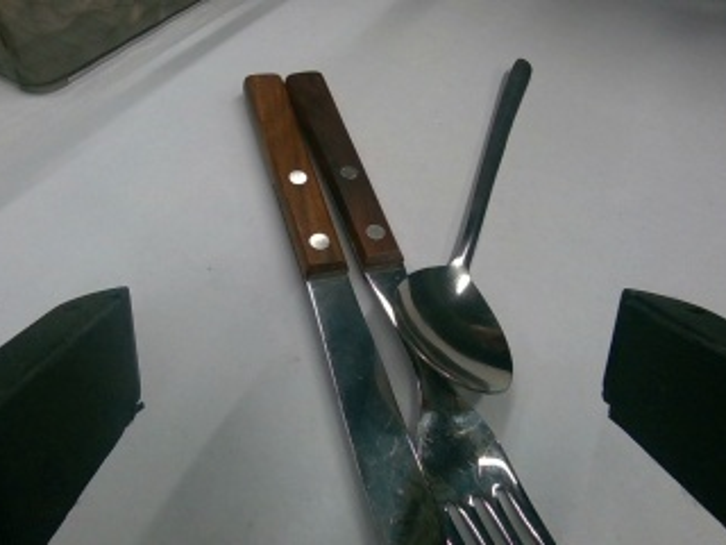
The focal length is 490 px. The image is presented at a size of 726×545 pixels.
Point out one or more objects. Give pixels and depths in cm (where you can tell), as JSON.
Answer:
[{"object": "polished steel spoon", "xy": [461, 316], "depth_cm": 13.3}, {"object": "knife", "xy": [325, 282], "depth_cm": 14.1}, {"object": "fork", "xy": [389, 296]}]

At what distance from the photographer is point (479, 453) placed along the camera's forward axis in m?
0.121

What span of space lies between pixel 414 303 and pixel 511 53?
179 millimetres

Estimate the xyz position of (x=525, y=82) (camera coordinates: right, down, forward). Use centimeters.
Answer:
(7.3, -8.6, 23.0)

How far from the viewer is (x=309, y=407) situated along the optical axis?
0.126 m

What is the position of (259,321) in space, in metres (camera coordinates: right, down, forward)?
(-0.030, 0.014, 0.138)

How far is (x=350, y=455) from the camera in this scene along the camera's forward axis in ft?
0.396

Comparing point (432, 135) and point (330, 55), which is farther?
point (330, 55)

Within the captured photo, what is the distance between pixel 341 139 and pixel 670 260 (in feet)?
0.403

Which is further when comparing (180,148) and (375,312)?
(180,148)

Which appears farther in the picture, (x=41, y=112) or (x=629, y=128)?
(x=629, y=128)

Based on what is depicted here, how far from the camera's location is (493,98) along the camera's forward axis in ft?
0.740

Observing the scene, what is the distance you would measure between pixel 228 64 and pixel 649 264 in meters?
0.183

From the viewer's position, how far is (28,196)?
151mm

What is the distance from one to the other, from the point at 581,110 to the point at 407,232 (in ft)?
0.393

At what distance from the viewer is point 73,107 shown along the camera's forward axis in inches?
7.05

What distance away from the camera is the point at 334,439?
12.2 cm

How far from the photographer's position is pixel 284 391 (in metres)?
0.128
